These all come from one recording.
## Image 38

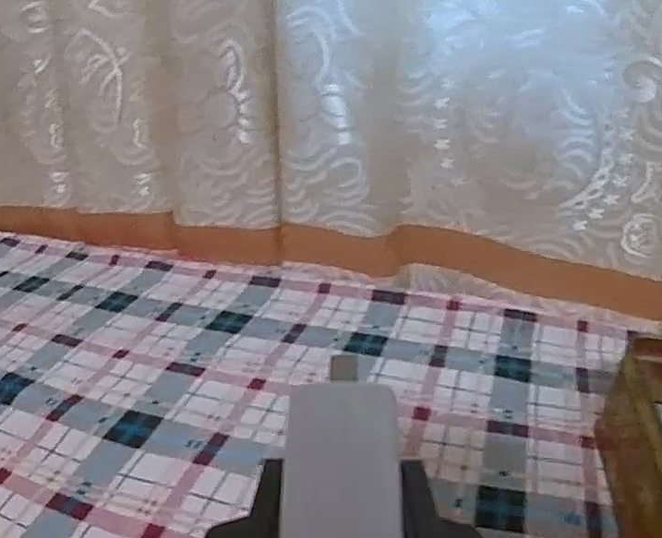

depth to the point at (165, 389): 274 mm
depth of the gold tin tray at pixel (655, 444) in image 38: 177 mm
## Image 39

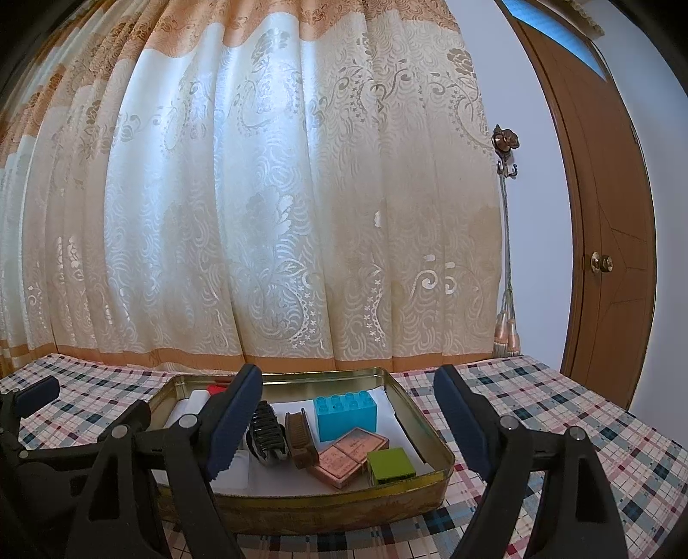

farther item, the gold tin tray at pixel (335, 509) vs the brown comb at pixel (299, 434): the brown comb
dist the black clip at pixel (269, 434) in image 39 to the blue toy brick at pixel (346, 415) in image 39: 83 mm
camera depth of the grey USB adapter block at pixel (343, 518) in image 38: 86 mm
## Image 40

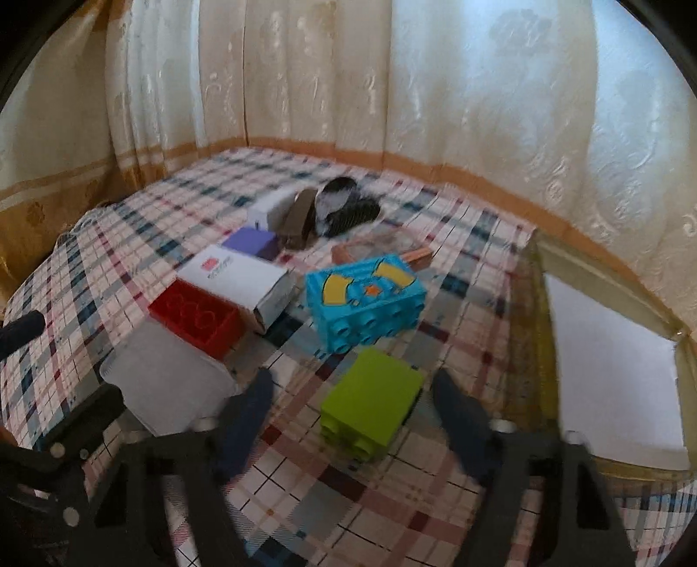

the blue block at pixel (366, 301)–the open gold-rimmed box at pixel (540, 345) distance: 98 mm
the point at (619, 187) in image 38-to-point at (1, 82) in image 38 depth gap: 83 mm
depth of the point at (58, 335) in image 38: 316 mm
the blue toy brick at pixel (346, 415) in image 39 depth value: 253 mm
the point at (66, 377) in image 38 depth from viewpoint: 278 mm
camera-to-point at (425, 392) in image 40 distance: 141 mm
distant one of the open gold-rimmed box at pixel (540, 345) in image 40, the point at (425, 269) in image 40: the point at (425, 269) in image 40
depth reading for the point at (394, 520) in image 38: 86 mm
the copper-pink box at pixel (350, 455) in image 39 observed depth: 209 mm
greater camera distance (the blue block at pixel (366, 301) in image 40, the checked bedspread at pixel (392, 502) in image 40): the blue block
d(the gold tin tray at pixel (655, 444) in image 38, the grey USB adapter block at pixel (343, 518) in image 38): 152 mm
